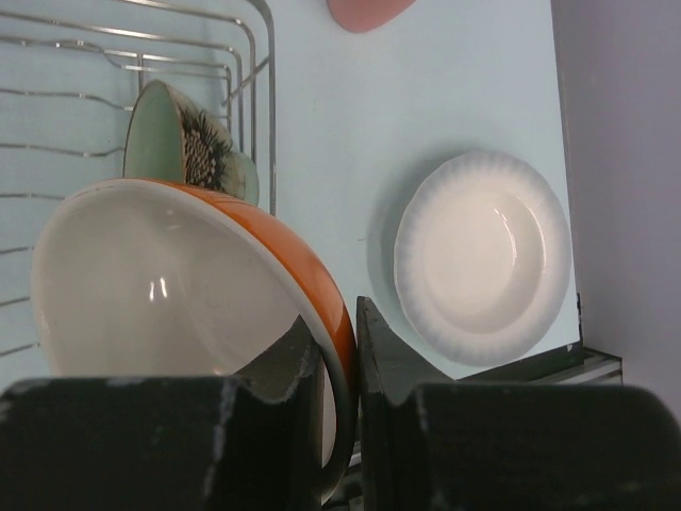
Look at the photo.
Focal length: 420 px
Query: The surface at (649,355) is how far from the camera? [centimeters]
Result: approximately 48.8 cm
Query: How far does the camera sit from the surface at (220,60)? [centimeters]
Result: approximately 34.5 cm
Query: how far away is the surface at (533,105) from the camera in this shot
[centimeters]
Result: approximately 46.4 cm
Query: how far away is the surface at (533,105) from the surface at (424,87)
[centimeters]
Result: approximately 14.3 cm
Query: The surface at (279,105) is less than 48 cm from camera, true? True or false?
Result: true
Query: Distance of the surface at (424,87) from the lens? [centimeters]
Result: approximately 41.3 cm
